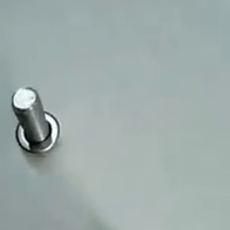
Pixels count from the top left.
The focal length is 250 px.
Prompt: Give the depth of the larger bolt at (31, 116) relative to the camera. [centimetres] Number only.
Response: 16.0

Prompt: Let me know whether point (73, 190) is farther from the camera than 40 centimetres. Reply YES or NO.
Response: NO

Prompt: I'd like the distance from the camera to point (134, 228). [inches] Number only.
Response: 7.2

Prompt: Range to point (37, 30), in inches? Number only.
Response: 10.8

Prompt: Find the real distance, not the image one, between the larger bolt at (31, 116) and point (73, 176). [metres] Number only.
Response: 0.067

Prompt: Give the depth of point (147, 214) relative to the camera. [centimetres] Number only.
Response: 19.1

